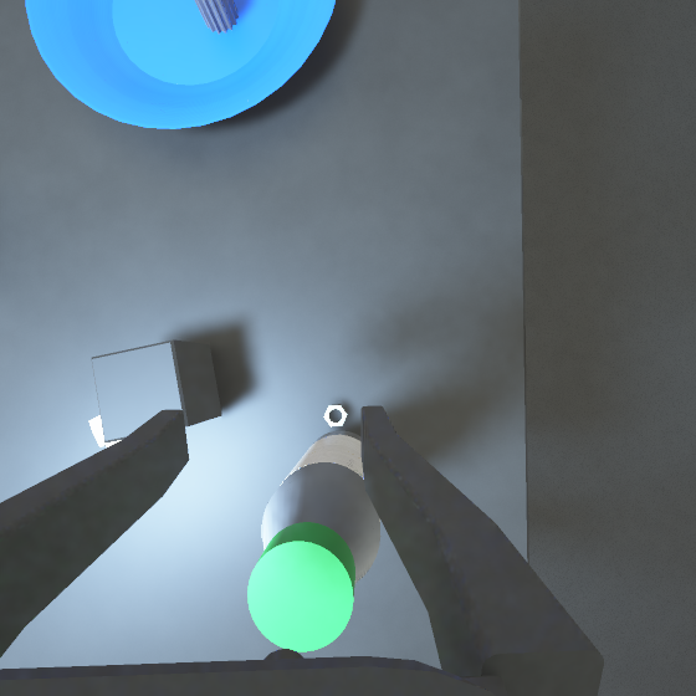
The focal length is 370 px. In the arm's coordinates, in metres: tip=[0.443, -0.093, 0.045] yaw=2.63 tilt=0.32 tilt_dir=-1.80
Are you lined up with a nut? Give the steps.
Nut: pixel (332, 421)
Going straight down, the gripper lands at: (318, 404)
Gap right in the picture ~ 0.009 m
Gap up in the picture ~ -0.011 m
Picture right, in the arm's axes = (cos(yaw), sin(yaw)) = (cos(2.63), sin(2.63)) = (-0.872, 0.490)
Picture up, in the arm's axes = (-sin(yaw), cos(yaw)) = (-0.490, -0.872)
Move = gap right * picture right + gap up * picture up = 0.009 * (-0.872, 0.490) + (-0.011) * (-0.490, -0.872) = (-0.002, 0.014) m
Goal = tip + move = (0.443, -0.093) + (-0.002, 0.014) = (0.441, -0.079) m
Distance to move = sqrt((-0.002)**2 + 0.014**2) = 0.014 m
Lined up (within 0.02 m)? 0.014 < 0.02, so yes
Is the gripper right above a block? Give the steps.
Block: pixel (154, 385)
Going straight down, the gripper lands at: (318, 404)
Gap right in the picture ~ -0.082 m
Gap up in the picture ~ 0.015 m
Picture right, in the arm's axes = (cos(yaw), sin(yaw)) = (cos(2.63), sin(2.63)) = (-0.872, 0.490)
Picture up, in the arm's axes = (-sin(yaw), cos(yaw)) = (-0.490, -0.872)
Move = gap right * picture right + gap up * picture up = -0.082 * (-0.872, 0.490) + 0.015 * (-0.490, -0.872) = (0.064, -0.053) m
Goal = tip + move = (0.443, -0.093) + (0.064, -0.053) = (0.507, -0.146) m
Distance to move = sqrt(0.064**2 + (-0.053)**2) = 0.083 m
Lined up (within 0.02 m)? 0.083 >= 0.02, so no
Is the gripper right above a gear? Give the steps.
Gear: pixel (218, 14)
Going straight down, the gripper lands at: (318, 404)
Gap right in the picture ~ -0.060 m
Gap up in the picture ~ 0.251 m
Picture right, in the arm's axes = (cos(yaw), sin(yaw)) = (cos(2.63), sin(2.63)) = (-0.872, 0.490)
Picture up, in the arm's axes = (-sin(yaw), cos(yaw)) = (-0.490, -0.872)
Move = gap right * picture right + gap up * picture up = -0.060 * (-0.872, 0.490) + 0.251 * (-0.490, -0.872) = (-0.071, -0.248) m
Goal = tip + move = (0.443, -0.093) + (-0.071, -0.248) = (0.372, -0.341) m
Distance to move = sqrt((-0.071)**2 + (-0.248)**2) = 0.258 m
Lined up (within 0.02 m)? 0.258 >= 0.02, so no
